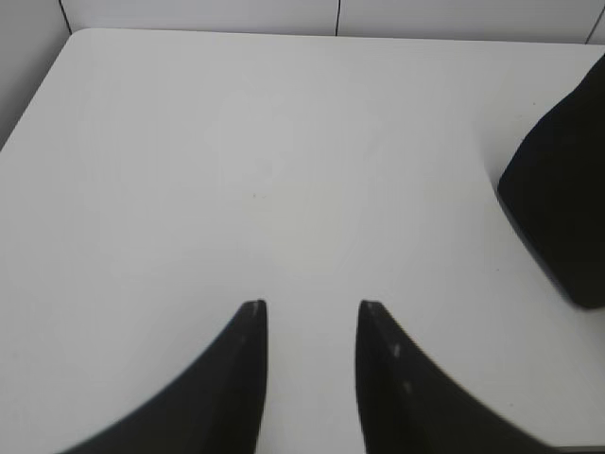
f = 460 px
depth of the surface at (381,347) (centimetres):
9.2
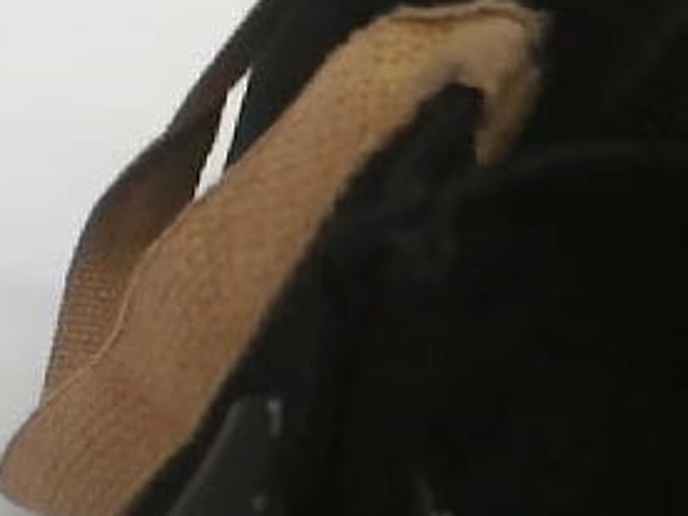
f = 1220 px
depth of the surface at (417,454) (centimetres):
9.8
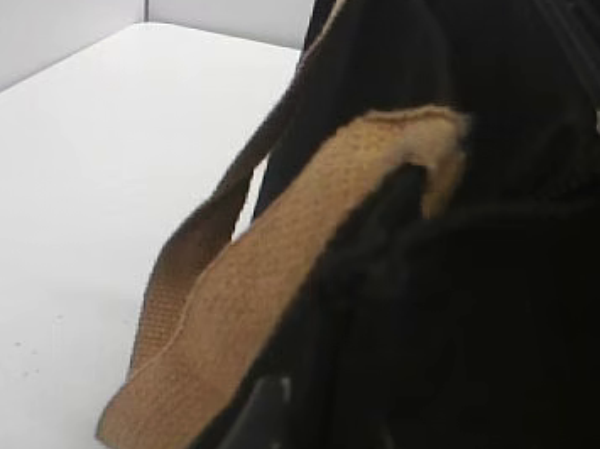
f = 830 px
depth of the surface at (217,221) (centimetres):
24.5
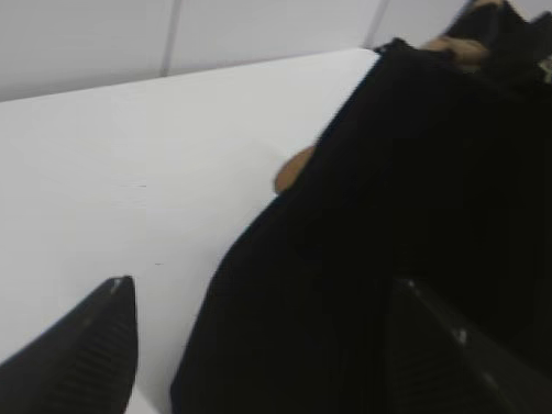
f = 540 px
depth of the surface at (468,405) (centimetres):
8.3
